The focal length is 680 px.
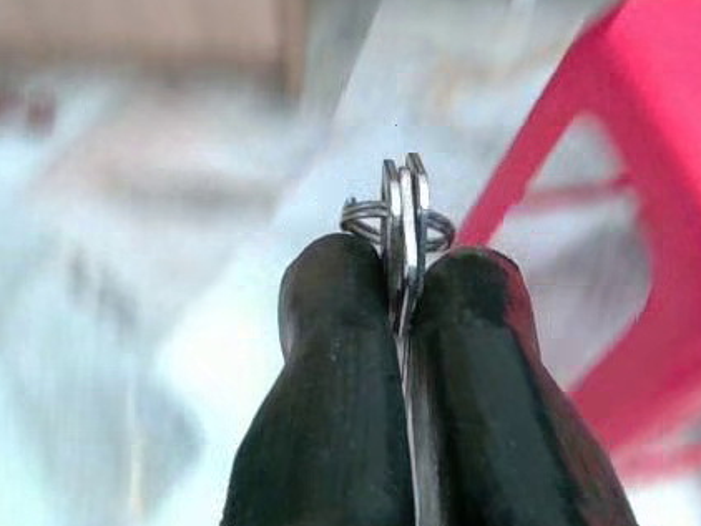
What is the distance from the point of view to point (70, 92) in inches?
39.94

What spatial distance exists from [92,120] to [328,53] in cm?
37.6

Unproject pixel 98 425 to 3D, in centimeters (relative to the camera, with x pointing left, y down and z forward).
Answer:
(29.1, 18.9, 77.5)

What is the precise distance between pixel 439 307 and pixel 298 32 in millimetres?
970

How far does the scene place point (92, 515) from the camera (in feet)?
2.386

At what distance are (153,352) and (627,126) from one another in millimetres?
600

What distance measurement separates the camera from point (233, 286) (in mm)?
859

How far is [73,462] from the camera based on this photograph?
0.755m

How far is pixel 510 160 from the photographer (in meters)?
0.627

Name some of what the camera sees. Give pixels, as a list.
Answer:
- metal key ring (397, 213)

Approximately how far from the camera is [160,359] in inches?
32.00

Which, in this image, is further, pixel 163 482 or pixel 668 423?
pixel 163 482

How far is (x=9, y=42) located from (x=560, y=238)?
2.591 ft

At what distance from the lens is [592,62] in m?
0.476

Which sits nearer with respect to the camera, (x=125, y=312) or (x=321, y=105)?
(x=125, y=312)

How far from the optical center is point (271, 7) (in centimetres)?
84.9

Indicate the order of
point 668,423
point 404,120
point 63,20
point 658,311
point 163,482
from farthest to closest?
point 404,120, point 63,20, point 163,482, point 668,423, point 658,311

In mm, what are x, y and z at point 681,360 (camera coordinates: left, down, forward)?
(-215, 64, 431)
